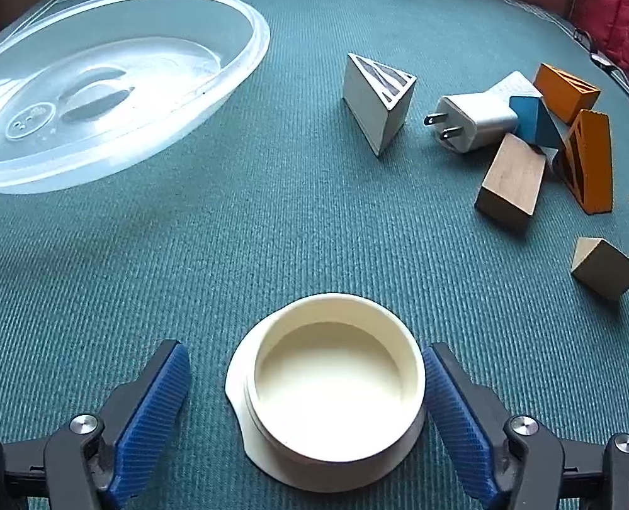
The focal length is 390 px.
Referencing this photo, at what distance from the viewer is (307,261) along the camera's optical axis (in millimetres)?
146

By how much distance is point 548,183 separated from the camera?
0.187 m

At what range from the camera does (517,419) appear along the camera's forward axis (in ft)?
0.247

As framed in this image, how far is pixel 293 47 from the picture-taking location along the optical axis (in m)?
0.247

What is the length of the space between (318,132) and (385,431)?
14.5 cm

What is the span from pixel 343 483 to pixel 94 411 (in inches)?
3.21

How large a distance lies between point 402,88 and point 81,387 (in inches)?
7.29

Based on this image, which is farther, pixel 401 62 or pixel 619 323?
pixel 401 62

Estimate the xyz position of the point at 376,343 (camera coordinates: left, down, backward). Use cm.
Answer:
(-1.9, 2.7, -11.6)

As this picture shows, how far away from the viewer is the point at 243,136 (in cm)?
18.5

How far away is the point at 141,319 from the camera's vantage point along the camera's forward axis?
0.412ft

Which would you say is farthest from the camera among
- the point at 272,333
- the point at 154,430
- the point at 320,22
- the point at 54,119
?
the point at 320,22

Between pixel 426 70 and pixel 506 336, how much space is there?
0.641ft

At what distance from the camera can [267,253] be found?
14.6 centimetres

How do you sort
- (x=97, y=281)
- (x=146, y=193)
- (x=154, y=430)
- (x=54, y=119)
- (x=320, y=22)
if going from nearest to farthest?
(x=154, y=430), (x=97, y=281), (x=146, y=193), (x=54, y=119), (x=320, y=22)

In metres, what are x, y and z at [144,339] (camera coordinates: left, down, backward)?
(0.058, 0.030, -0.121)

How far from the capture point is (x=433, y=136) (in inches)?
7.79

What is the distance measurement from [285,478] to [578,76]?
1.369 feet

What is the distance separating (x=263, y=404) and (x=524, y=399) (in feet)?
0.303

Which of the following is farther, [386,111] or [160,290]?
[386,111]

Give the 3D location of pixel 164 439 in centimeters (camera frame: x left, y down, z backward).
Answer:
(4.0, 5.0, -8.9)

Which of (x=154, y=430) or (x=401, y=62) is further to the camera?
(x=401, y=62)

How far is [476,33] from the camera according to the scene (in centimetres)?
30.8
